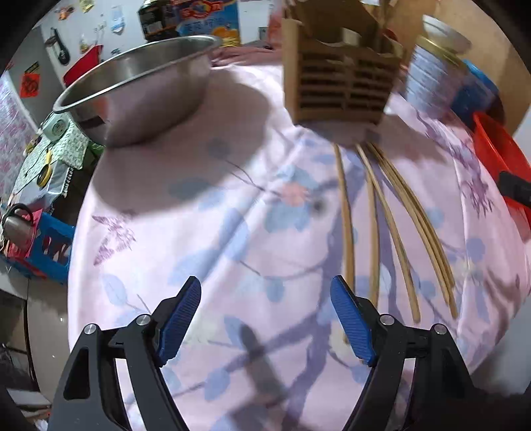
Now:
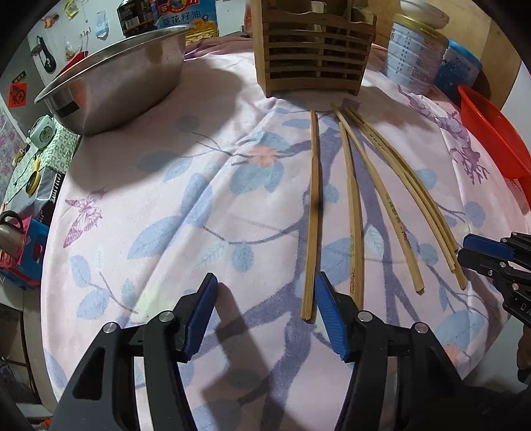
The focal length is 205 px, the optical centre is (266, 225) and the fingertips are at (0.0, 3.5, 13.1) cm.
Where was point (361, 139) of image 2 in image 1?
[380, 178]
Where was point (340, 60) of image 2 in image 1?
[365, 92]
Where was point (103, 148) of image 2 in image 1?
[129, 164]
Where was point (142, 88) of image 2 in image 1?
[171, 106]
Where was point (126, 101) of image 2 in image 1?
[154, 118]
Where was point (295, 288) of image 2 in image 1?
[318, 316]
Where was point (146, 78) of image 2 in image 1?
[173, 97]
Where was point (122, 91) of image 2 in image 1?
[150, 110]
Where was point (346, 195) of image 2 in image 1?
[367, 234]
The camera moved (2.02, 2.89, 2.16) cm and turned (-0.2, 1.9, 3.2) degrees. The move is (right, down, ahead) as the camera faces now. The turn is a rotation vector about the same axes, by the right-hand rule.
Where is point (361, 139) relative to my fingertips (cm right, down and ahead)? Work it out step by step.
Same point in image 1: (380, 178)
Lens distortion: too large to triangulate
Depth by eye ~ 18.6 cm
Right of the camera ~ 10.0 cm
Down from the camera ~ -9.1 cm
Offset = (right, down, depth) - fingertips = (10.0, -9.1, 18.6) - (0.0, 3.5, 13.1) = (10.0, -12.6, 5.5) cm
Is that point where the fingertips would close? no
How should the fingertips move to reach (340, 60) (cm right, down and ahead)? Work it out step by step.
Same point in image 1: (365, 92)
Lens distortion: too large to triangulate
Depth by eye ~ 18.0 cm
Right of the camera ~ 9.2 cm
Down from the camera ~ -20.7 cm
Offset = (right, down, depth) - fingertips = (9.2, -20.7, 18.0) - (0.0, 3.5, 13.1) = (9.2, -24.2, 4.9) cm
Is that point where the fingertips would close? no
